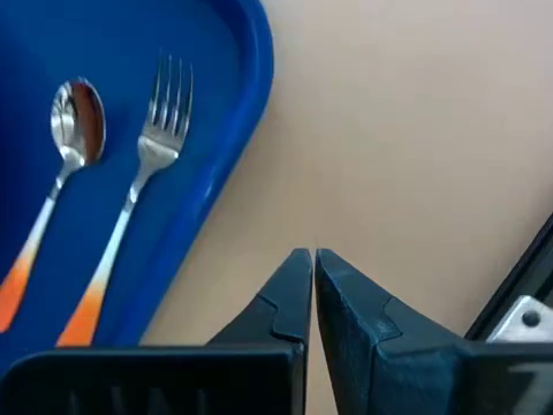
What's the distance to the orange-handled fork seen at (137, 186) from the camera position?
I'd estimate 25.9 centimetres.
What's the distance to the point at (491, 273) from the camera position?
I'd estimate 27.1 centimetres.
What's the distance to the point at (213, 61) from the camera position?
I'd estimate 25.0 centimetres.
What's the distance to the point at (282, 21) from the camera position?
I'd estimate 25.0 centimetres.
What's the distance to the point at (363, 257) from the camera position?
I'd estimate 26.9 centimetres.
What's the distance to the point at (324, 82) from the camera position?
I'd estimate 25.4 centimetres.
